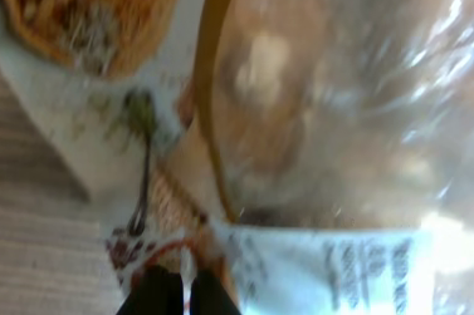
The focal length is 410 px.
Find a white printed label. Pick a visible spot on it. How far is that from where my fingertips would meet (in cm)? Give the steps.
Where the fingertips would meet: pixel (177, 287), depth ≈ 9.5 cm
White printed label: pixel (335, 286), depth ≈ 10.1 cm
Ahead = object depth − fingertip depth = 10.1 − 9.5 = 0.6 cm
Right of the fingertips ≈ 3.9 cm
Down from the fingertips ≈ 0.2 cm
Distance = √(ahead² + right² + down²) = √(0.6² + 3.9² + 0.2²) = 4.0 cm
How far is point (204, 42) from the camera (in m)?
0.093
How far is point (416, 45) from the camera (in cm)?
9.2
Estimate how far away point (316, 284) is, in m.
0.102
